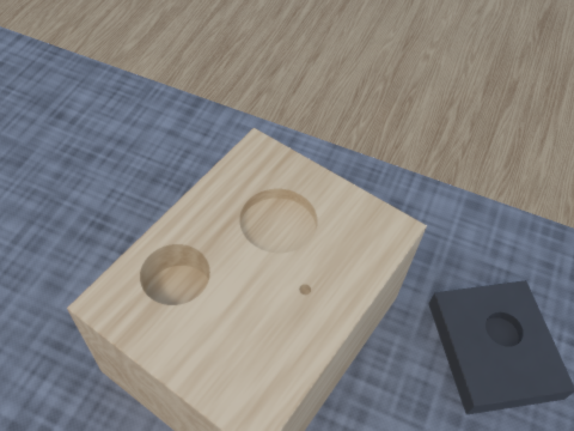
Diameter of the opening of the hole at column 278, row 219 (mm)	39
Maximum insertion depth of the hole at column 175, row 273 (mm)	21
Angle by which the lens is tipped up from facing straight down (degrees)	35
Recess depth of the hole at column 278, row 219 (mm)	8
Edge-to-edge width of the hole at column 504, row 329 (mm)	21
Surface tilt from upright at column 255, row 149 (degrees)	90
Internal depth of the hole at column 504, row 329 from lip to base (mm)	7
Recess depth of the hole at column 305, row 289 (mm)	4
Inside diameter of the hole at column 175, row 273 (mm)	33
